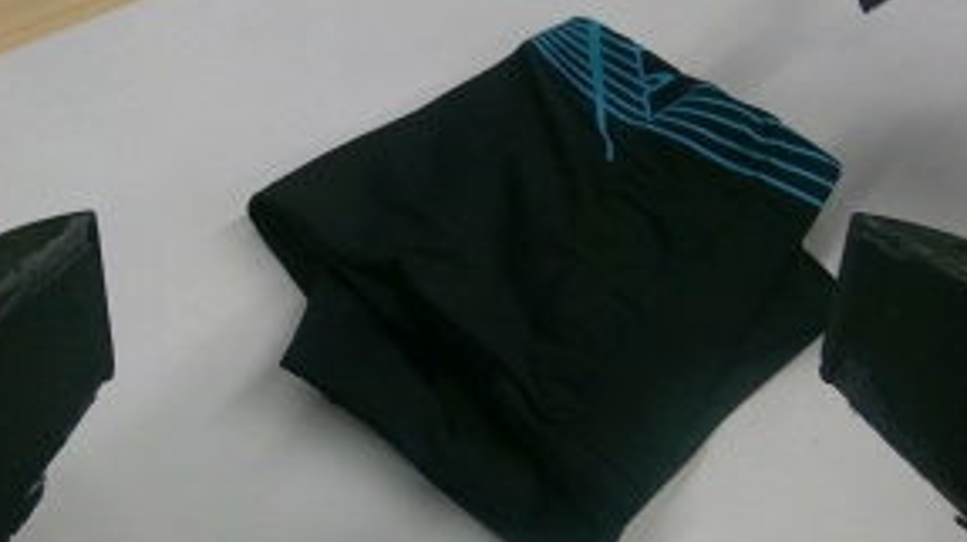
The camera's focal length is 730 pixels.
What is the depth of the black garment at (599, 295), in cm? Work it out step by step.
Real size ≈ 16.7 cm
Endpoints: (384, 126), (736, 403)
Apparent size = √((736 - 384)² + (403 - 126)²) = 448 px
Distance from the camera = focal length · real size / apparent size = 730 · 16.7 / 448 = 27.2 cm
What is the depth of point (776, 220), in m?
0.28
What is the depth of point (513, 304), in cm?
22.8
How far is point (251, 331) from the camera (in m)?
0.26
